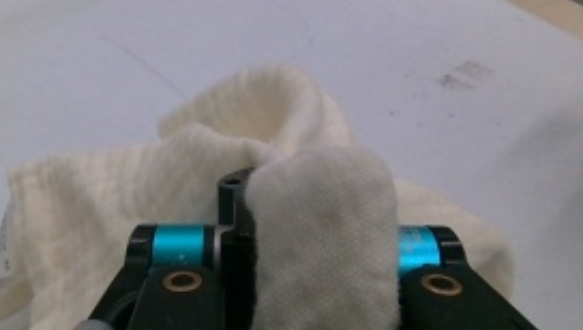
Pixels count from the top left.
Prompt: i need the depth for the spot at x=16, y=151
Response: The camera sees the spot at x=16, y=151 at a depth of 22.8 centimeters.

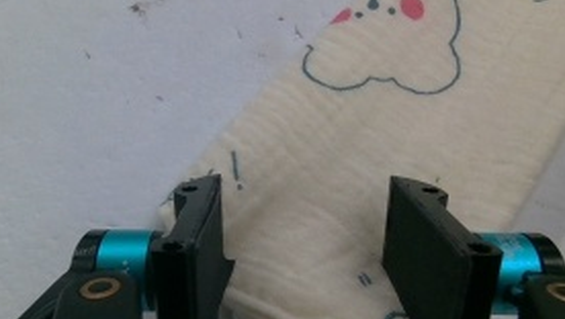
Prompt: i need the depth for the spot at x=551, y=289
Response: The camera sees the spot at x=551, y=289 at a depth of 6.7 centimeters.

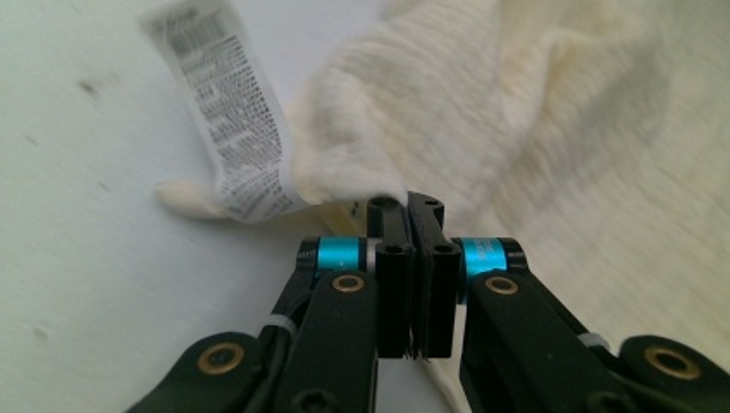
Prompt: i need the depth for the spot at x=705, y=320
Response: The camera sees the spot at x=705, y=320 at a depth of 13.6 centimeters.

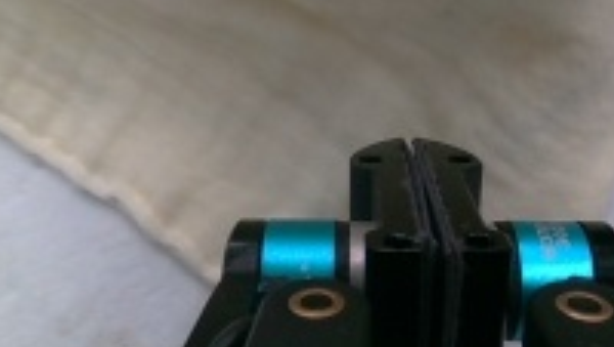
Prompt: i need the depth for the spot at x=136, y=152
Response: The camera sees the spot at x=136, y=152 at a depth of 10.7 centimeters.

